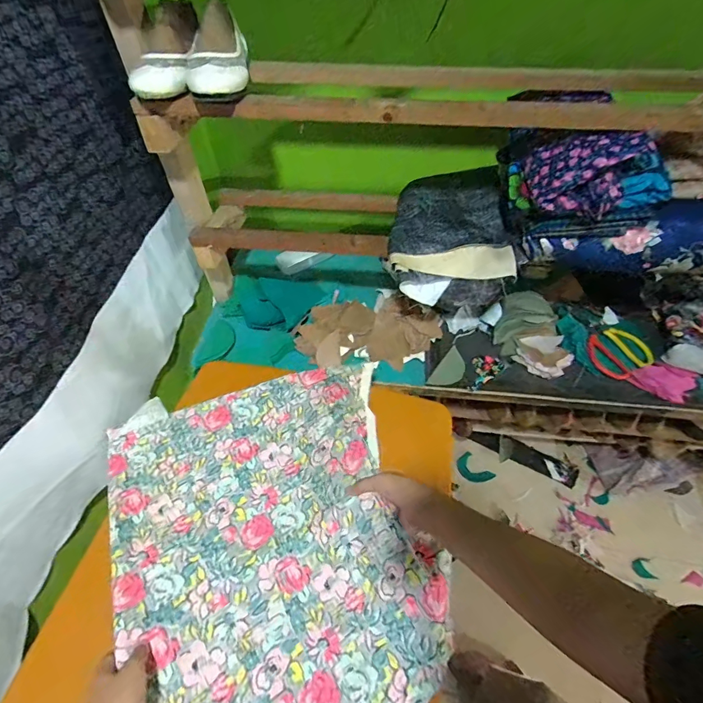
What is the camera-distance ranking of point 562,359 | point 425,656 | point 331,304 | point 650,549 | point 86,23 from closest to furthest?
point 425,656, point 86,23, point 562,359, point 331,304, point 650,549

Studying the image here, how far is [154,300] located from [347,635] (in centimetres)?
65.3

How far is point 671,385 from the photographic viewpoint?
0.812 m

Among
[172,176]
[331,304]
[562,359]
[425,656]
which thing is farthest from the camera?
[331,304]

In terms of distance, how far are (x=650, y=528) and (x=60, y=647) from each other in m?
1.415

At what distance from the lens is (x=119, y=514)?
59.2 cm

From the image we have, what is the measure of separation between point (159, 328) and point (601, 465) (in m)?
1.293

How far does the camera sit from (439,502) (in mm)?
483

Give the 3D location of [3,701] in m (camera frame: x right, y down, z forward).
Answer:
(-0.457, 0.456, 0.553)

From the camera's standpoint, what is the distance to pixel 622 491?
1279 mm

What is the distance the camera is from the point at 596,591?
361 millimetres

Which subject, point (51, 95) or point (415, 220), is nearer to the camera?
point (51, 95)

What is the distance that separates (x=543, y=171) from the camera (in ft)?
1.992

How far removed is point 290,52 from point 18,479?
0.892m

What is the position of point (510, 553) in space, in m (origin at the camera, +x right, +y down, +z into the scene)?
(0.153, 0.195, 0.424)

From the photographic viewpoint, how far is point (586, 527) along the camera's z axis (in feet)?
4.085

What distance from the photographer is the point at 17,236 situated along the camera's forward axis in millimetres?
490

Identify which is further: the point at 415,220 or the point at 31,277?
the point at 415,220

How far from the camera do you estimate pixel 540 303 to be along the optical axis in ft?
2.982

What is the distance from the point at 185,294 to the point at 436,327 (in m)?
0.575

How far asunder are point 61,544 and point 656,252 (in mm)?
1028

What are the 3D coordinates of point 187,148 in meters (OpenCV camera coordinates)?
(-0.299, -0.370, 0.728)

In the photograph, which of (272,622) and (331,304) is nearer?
(272,622)
